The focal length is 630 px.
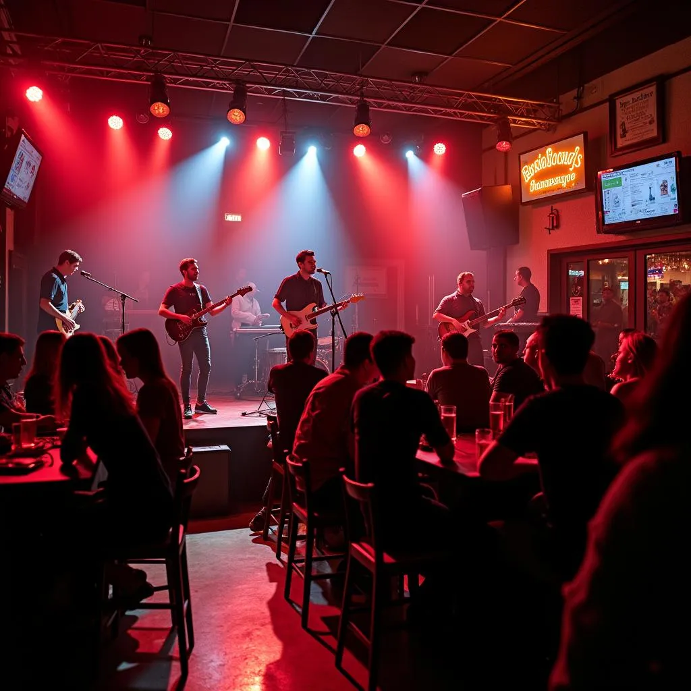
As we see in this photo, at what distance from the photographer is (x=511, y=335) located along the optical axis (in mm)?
4219

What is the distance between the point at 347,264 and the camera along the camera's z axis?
1166cm

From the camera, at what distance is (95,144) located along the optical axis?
10.1m

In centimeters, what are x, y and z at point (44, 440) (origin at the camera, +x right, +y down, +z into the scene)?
(-156, 49, 327)

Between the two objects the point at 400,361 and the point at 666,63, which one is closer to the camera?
the point at 400,361

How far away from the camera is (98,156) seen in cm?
1023

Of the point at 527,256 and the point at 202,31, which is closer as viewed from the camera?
the point at 202,31

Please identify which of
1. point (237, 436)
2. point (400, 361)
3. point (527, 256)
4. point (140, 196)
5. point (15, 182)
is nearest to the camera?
point (400, 361)

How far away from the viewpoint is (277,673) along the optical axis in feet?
9.05

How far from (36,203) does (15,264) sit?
1.51m

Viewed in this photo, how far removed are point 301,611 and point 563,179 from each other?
653 centimetres

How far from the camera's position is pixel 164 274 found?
10906 millimetres

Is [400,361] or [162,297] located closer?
[400,361]

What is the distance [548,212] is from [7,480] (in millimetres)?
7633

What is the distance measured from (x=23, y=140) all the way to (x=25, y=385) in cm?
376

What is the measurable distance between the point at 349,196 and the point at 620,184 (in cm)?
553

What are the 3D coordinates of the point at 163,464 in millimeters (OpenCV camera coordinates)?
(-954, 625, 3322)

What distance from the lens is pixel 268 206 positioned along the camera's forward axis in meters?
11.4

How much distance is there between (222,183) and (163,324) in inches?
106

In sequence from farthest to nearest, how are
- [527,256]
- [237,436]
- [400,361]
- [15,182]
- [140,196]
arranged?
1. [140,196]
2. [527,256]
3. [15,182]
4. [237,436]
5. [400,361]

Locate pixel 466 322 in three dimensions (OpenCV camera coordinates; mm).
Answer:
(1410, -263, 7367)

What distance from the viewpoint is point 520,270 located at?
868 cm

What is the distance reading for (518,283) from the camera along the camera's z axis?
8.85 meters
